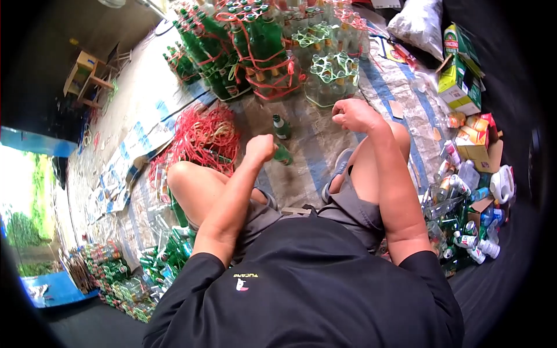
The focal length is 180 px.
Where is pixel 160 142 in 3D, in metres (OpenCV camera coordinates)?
(-0.765, -0.172, 1.056)

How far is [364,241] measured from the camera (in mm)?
381

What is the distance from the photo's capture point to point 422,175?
0.699 metres

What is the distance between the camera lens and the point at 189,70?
3.080ft

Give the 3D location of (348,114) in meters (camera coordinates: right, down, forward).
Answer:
(0.172, -0.116, 0.359)

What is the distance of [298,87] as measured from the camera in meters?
0.845

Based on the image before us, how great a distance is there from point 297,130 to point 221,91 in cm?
46.3

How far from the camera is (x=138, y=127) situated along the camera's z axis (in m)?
1.136

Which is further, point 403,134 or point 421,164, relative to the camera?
point 421,164

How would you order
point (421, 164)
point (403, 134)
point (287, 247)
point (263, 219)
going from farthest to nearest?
1. point (421, 164)
2. point (263, 219)
3. point (403, 134)
4. point (287, 247)

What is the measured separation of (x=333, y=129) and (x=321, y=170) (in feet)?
0.696

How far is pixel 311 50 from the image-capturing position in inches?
28.75

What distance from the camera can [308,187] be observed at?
0.853m

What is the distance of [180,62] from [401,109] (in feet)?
4.397

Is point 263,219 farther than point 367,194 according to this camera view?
Yes

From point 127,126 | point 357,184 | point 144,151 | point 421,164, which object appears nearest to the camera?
point 357,184

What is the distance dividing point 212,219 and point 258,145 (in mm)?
252

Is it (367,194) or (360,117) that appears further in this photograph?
(367,194)

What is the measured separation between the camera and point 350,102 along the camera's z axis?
0.358 meters

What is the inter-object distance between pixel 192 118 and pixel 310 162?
70.5 centimetres

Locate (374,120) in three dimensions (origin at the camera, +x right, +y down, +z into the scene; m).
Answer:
(0.211, -0.094, 0.310)

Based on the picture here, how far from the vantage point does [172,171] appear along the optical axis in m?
0.434

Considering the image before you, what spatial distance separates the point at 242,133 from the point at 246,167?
1.808 ft
